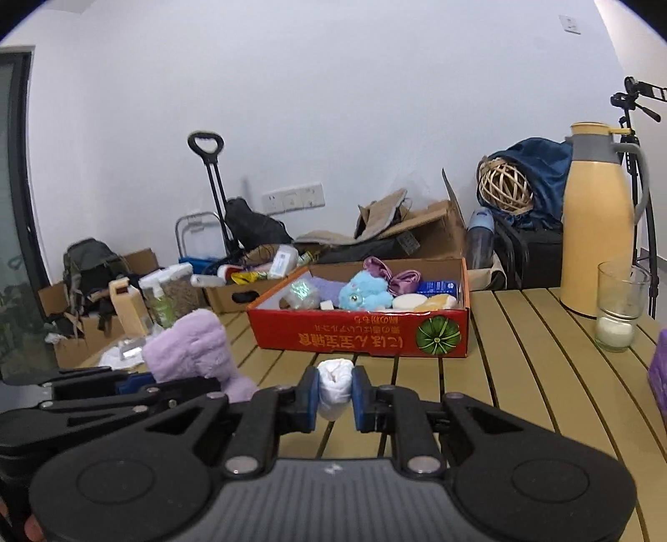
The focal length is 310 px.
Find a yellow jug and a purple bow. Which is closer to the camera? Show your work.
Yellow jug: pixel (591, 200), depth ≈ 32.2 cm
Purple bow: pixel (404, 283), depth ≈ 53.8 cm
Depths: 32.2 < 53.8
Closer to the camera: yellow jug
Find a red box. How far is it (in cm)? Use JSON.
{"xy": [376, 334], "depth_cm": 40.0}
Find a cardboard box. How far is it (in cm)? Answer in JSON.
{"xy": [73, 350], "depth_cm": 103.8}
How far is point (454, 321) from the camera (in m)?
0.355
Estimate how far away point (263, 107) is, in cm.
103.8
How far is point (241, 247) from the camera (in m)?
1.042
